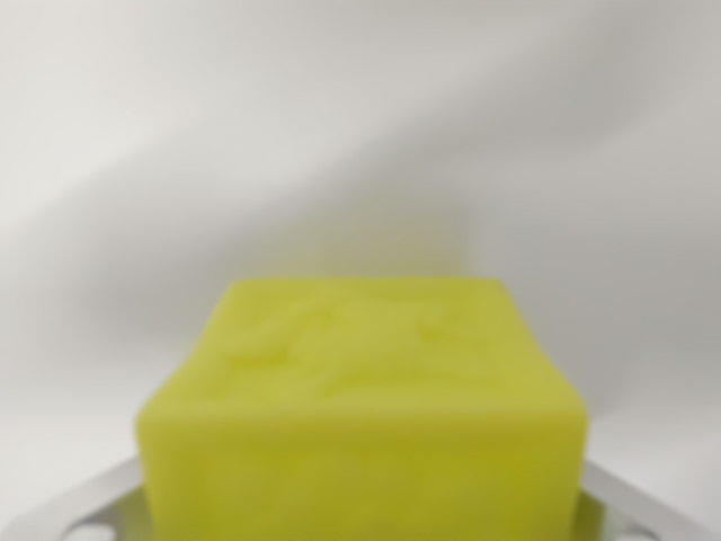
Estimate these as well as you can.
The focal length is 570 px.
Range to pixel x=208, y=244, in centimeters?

12.4 centimeters

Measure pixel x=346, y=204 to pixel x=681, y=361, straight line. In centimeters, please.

8.4 centimeters

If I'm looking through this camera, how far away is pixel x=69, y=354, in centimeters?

13.1 centimeters

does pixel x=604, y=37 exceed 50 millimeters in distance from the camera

Yes

